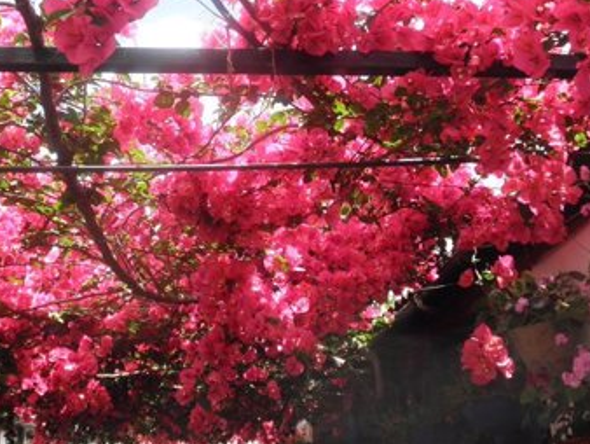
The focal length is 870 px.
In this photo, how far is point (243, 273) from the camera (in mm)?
4651

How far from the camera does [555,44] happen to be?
2942mm

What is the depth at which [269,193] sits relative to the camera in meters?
4.13

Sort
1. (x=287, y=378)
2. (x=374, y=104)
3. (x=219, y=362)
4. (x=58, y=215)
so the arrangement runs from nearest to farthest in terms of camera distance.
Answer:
(x=374, y=104)
(x=58, y=215)
(x=219, y=362)
(x=287, y=378)

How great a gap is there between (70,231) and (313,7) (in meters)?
2.76

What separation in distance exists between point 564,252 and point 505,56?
2.12 meters

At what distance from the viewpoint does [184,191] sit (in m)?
3.94

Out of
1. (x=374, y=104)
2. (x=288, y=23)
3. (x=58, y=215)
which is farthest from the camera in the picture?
(x=58, y=215)

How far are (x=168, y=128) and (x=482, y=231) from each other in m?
1.80

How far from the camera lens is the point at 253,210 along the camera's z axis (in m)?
4.08

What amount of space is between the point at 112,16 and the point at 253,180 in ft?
6.49

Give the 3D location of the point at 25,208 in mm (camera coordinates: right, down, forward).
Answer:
(-1452, -66, 4588)

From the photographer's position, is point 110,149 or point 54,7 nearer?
point 54,7

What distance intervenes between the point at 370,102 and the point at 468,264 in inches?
99.5

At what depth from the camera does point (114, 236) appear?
4863mm

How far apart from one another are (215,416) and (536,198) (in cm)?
590

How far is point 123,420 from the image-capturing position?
928 cm

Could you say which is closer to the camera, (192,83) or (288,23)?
(288,23)

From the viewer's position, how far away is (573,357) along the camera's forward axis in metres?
3.76

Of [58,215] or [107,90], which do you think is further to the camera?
[58,215]

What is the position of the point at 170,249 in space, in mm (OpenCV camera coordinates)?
(-737, 159, 5114)

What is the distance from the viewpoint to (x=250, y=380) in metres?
8.12

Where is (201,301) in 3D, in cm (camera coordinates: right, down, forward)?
(-53, 45, 493)
